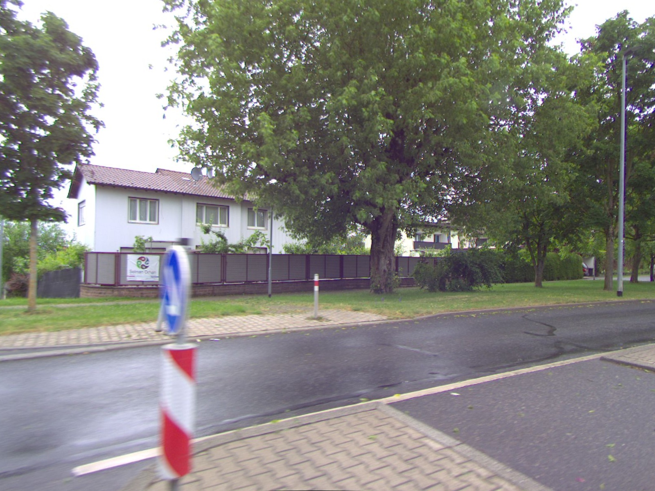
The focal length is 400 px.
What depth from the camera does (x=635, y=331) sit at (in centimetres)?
807

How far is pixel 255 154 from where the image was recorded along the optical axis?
1190cm

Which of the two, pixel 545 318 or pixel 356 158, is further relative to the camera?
pixel 356 158

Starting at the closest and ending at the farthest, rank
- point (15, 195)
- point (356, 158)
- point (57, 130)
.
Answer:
point (57, 130), point (15, 195), point (356, 158)

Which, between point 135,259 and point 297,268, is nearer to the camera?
point 135,259

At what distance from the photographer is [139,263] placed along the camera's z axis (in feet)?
50.8

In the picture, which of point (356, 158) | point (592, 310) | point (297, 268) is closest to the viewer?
point (592, 310)

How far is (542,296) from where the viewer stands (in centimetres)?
1212

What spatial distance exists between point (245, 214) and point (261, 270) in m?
12.7

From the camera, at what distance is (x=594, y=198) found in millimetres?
22235

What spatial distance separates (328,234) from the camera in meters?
17.5

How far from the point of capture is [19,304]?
453 inches

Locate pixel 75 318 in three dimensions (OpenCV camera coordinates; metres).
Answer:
(-4.82, 1.34, 7.57)

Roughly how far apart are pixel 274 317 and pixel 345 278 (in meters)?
14.3

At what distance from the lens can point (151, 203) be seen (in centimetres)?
2653

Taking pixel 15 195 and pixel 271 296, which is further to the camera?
pixel 271 296

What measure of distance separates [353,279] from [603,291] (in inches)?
451

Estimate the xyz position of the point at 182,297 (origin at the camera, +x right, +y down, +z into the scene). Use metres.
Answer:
(-5.00, 1.72, 13.74)

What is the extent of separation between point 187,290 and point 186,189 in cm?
1257

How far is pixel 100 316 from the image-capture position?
306 inches

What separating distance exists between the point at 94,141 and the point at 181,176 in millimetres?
22274

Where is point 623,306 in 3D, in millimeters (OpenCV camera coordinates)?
(8308, 1642, 11555)

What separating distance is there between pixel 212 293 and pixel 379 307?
9411mm
